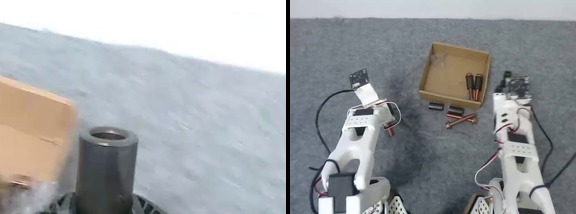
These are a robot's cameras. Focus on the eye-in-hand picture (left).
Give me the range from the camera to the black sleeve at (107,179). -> 10.8cm
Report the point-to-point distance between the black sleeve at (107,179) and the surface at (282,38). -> 39.2cm
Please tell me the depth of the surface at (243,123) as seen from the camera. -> 35.8cm
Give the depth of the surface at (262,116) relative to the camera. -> 37.5cm
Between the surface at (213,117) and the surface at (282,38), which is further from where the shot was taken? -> the surface at (282,38)
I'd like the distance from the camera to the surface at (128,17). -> 41.7cm
